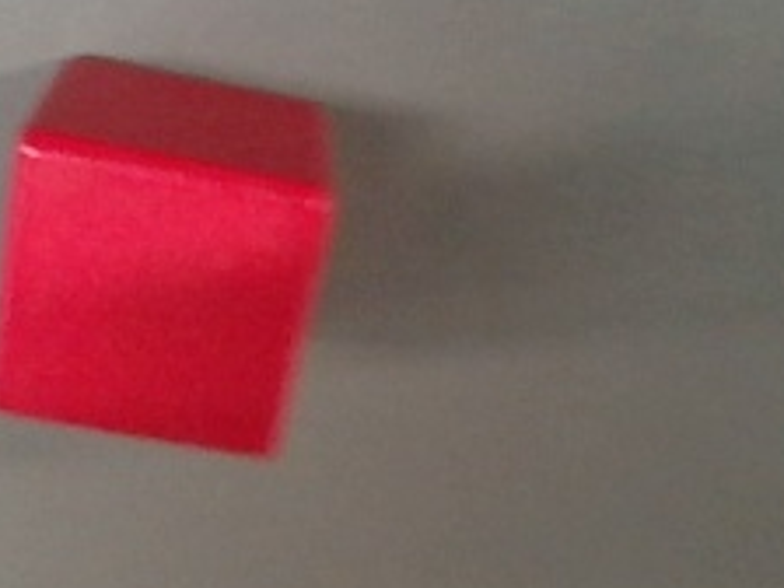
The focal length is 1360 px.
How wide does the hand have to open to take the red block? -> 5.0 centimeters.
